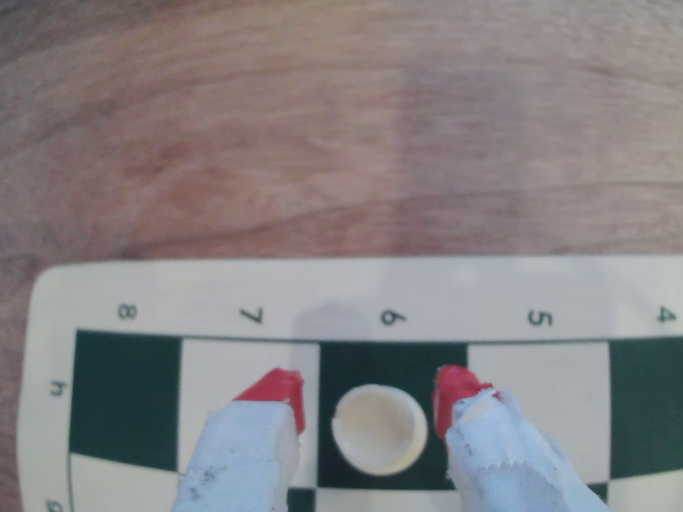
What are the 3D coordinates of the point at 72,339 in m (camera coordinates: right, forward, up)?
(-0.081, 0.155, -0.024)

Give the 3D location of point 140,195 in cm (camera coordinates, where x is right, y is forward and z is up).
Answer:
(-6.1, 16.8, 1.9)

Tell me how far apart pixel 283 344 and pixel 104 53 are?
132 mm

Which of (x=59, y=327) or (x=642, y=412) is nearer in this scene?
(x=642, y=412)

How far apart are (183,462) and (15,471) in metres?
0.07

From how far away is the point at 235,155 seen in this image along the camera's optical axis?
0.550 ft

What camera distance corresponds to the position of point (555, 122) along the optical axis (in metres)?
0.16

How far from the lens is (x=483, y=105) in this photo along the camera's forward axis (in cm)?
16.3

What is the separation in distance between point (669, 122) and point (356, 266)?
10.9 cm

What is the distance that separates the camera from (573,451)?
130 mm

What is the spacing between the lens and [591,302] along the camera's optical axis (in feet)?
0.46

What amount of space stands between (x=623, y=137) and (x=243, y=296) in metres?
0.12

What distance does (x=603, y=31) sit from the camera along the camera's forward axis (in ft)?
0.55

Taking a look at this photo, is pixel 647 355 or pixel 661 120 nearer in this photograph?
pixel 647 355

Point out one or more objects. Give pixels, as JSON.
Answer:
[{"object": "rook", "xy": [380, 429]}]

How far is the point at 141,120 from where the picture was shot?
177 mm

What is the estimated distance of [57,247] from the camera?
6.54 inches
